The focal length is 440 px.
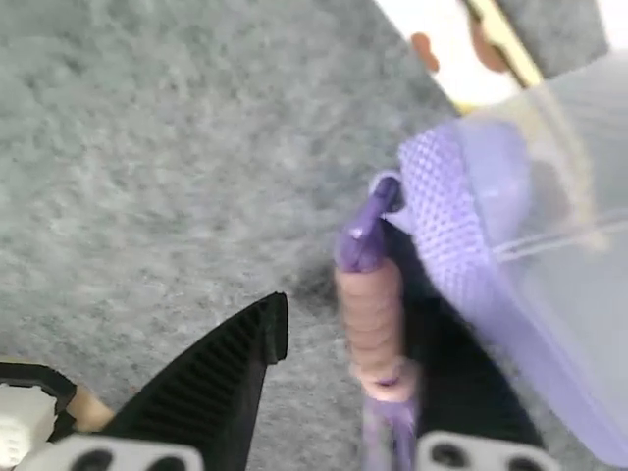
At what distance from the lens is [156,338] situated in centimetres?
16.4

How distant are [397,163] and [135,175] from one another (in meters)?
0.073

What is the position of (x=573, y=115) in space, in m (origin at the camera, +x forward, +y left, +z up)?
(0.094, -0.056, 0.024)

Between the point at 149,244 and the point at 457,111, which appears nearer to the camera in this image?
the point at 457,111

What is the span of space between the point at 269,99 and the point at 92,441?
0.079m

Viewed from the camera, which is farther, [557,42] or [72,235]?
[72,235]

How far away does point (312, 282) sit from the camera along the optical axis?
0.451 feet

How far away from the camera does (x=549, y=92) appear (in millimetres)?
95

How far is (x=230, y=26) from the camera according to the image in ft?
0.326

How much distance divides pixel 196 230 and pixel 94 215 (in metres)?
0.032

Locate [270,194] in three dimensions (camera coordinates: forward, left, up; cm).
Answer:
(12.2, 1.1, 1.0)

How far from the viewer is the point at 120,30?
0.342 ft

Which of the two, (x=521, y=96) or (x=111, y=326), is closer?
(x=521, y=96)

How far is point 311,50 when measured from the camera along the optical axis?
0.099 metres

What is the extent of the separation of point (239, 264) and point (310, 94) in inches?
2.29

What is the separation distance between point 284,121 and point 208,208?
0.036 m

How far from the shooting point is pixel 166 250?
140 millimetres

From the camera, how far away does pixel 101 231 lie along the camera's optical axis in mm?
140

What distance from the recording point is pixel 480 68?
0.095m

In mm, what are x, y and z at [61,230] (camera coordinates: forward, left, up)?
(142, 79, 0)

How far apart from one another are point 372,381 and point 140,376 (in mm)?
99
